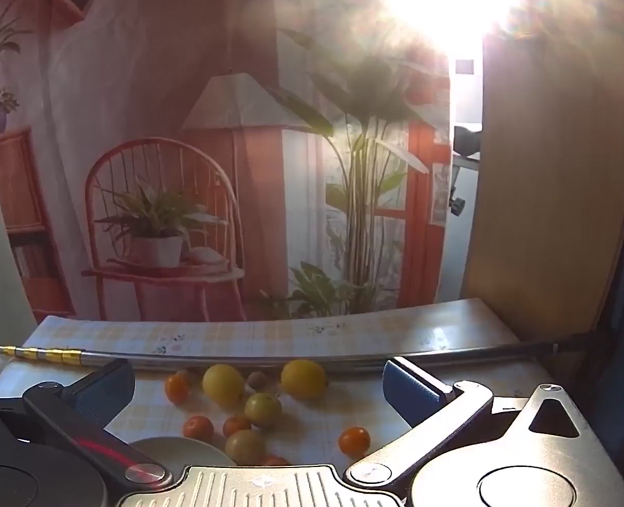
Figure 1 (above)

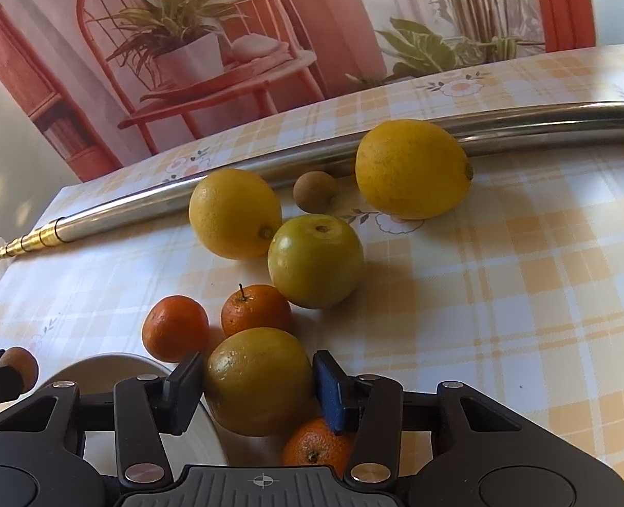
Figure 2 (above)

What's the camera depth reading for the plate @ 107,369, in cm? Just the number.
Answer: 19.1
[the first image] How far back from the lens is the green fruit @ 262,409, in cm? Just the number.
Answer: 45.7
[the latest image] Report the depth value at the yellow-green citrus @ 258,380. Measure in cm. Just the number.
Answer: 11.9
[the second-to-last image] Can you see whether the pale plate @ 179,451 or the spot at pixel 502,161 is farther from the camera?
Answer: spot at pixel 502,161
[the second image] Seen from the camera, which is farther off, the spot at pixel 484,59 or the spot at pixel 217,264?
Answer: spot at pixel 484,59
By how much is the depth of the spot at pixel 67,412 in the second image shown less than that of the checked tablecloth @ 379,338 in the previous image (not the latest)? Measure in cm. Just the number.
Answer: 58.6
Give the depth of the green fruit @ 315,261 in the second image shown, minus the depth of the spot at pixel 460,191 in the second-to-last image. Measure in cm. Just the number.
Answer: -92.2
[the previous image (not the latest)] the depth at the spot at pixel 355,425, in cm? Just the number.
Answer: 47.5
